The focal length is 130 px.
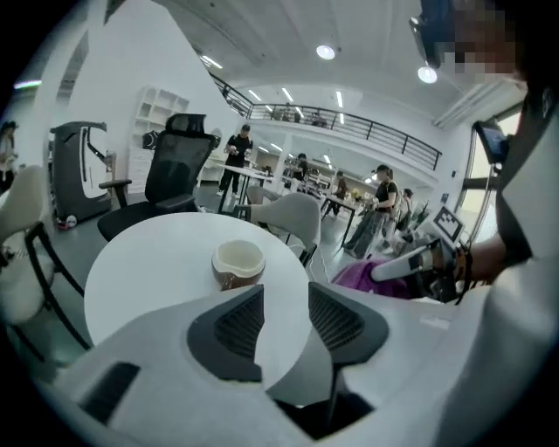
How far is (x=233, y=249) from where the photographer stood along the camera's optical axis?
0.264m

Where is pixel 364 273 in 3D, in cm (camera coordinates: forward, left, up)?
(17.8, -12.6, -8.0)

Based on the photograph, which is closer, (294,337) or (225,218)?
(294,337)

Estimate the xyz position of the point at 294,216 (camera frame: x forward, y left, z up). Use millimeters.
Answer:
(872, -77, 39)

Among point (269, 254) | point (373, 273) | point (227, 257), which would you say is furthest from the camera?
point (269, 254)

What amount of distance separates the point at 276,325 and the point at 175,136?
129.1cm

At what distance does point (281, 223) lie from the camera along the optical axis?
0.907 meters

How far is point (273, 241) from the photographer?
1.504 feet

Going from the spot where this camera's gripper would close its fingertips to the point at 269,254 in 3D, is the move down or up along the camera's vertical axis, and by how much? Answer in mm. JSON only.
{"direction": "down", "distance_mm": 45}

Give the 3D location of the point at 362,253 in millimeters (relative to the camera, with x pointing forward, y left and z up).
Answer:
(2182, -1448, -585)

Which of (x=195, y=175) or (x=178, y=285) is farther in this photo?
(x=195, y=175)

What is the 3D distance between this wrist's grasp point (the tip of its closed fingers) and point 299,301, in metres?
0.199

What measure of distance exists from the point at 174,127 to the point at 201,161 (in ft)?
1.409

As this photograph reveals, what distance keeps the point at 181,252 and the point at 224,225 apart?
0.187 meters

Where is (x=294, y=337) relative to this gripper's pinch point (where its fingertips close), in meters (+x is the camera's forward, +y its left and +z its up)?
(0.078, -0.012, -0.150)

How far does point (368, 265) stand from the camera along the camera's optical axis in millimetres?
183

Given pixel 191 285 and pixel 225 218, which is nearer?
pixel 191 285

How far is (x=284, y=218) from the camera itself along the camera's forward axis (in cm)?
90.2

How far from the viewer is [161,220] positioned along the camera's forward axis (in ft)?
1.087

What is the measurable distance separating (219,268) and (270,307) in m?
0.125

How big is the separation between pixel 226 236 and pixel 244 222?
0.128 meters

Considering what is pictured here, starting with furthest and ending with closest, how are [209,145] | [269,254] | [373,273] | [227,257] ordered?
[209,145], [269,254], [227,257], [373,273]

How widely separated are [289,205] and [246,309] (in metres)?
0.829

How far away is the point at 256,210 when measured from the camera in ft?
3.047

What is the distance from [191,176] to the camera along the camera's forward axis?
78.9 cm

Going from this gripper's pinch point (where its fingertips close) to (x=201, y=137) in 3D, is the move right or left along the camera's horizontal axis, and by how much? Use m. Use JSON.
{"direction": "left", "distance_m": 0.606}

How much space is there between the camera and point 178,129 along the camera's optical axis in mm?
736
